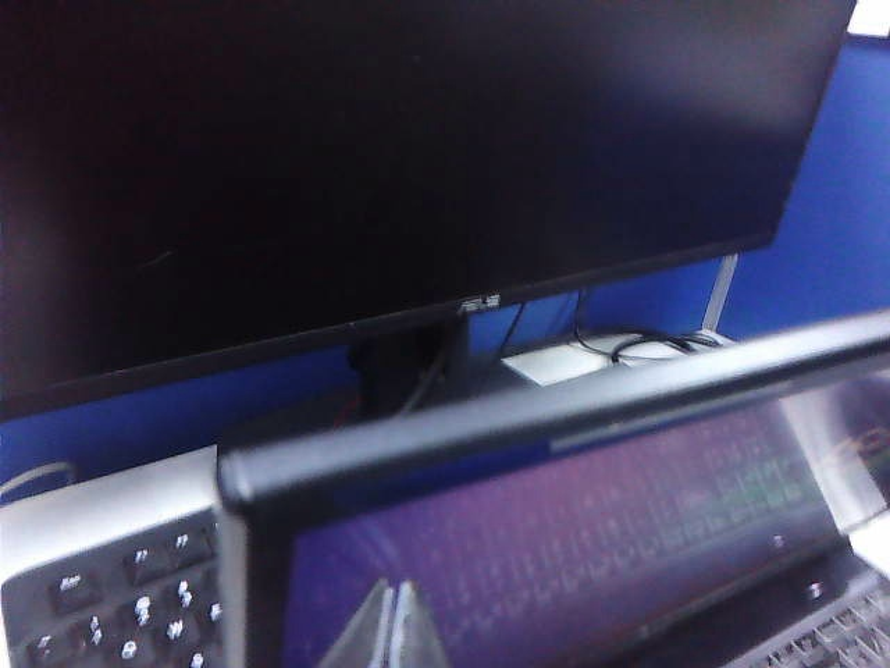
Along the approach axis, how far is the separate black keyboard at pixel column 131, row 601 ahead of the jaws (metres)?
0.135 meters
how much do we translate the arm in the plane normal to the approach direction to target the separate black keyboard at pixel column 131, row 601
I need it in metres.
left: 0.146 meters, down: 0.176 meters
